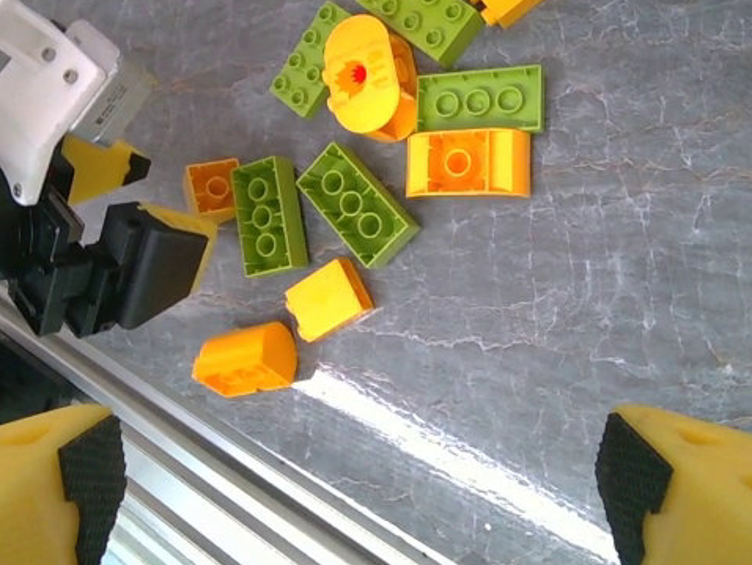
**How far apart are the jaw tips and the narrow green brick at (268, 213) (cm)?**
about 26.6 centimeters

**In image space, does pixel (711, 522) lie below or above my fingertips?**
below

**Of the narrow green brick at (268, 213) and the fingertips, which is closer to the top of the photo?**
the narrow green brick at (268, 213)

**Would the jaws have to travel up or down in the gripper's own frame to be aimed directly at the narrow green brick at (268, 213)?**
down

